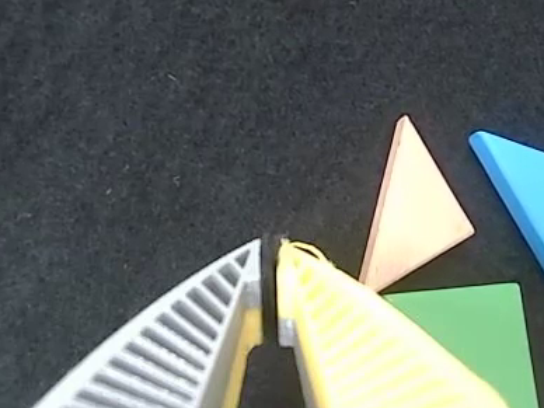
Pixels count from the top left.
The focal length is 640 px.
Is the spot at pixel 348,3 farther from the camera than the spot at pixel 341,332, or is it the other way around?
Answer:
spot at pixel 348,3
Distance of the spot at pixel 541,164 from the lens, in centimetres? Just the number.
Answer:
16.3
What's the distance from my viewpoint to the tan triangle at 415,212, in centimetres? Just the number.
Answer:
15.6
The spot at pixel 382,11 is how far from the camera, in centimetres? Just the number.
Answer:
17.3
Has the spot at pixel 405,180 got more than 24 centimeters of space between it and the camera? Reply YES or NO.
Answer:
NO
